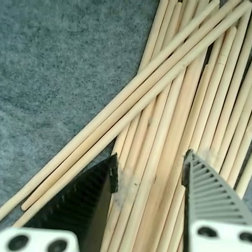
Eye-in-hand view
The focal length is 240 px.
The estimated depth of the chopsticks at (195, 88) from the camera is 143 mm.
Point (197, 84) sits 144 mm from the camera.
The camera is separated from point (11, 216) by 140 mm.
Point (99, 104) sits 146 mm from the camera.
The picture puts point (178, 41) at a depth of 135 mm.
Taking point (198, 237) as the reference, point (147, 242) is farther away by 69 mm.
